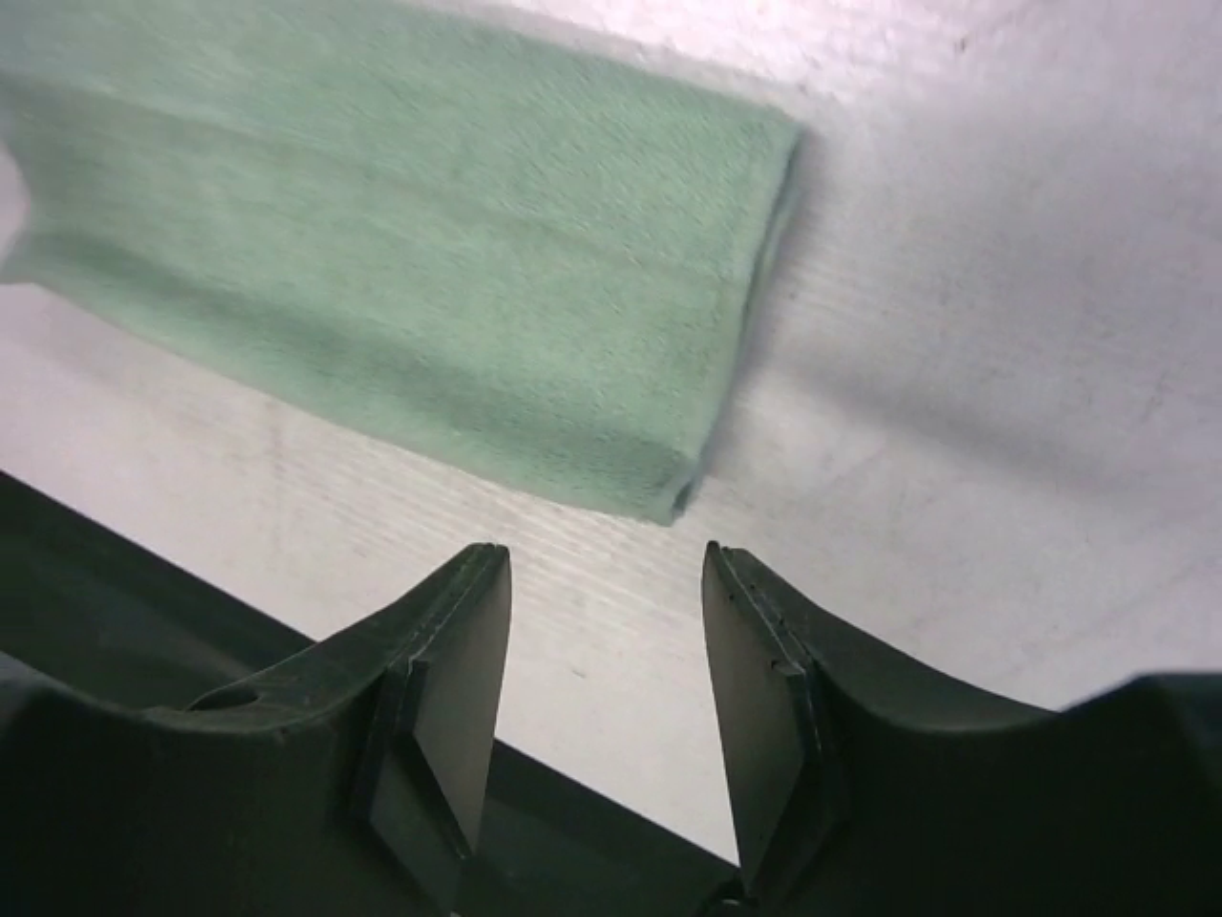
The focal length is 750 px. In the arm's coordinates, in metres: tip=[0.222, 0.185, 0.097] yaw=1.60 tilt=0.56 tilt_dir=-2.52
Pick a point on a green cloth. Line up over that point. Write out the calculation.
Green cloth: pixel (482, 243)
Going straight down, the gripper lands at: (697, 403)
Error right in the picture ≈ -0.069 m
Error up in the picture ≈ 0.044 m
Picture right, in the arm's axes = (cos(yaw), sin(yaw)) = (cos(1.60), sin(1.60)) = (-0.029, 1.000)
Picture up, in the arm's axes = (-sin(yaw), cos(yaw)) = (-1.000, -0.029)
Move = error right * picture right + error up * picture up = -0.069 * (-0.029, 1.000) + 0.044 * (-1.000, -0.029) = (-0.042, -0.070) m
Target = tip + move = (0.222, 0.185) + (-0.042, -0.070) = (0.180, 0.115) m
Distance to move = sqrt((-0.042)^2 + (-0.070)^2) = 0.082 m
Lined up already (within 0.02 m)? 0.082 >= 0.02, so no
